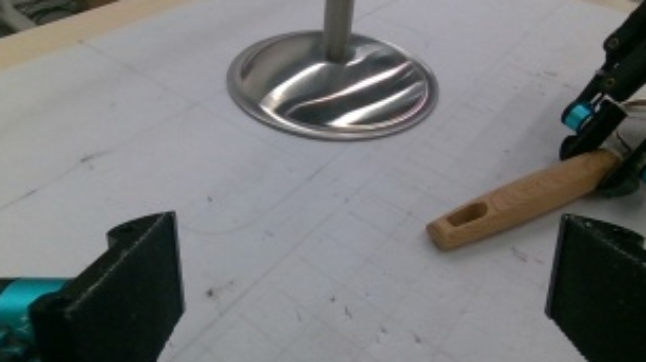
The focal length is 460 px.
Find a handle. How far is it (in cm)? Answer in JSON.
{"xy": [545, 189], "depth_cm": 23.5}
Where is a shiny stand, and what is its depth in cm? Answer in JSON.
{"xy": [331, 85], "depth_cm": 31.5}
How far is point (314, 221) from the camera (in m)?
0.23
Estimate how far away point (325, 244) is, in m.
0.22
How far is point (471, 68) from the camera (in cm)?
36.2
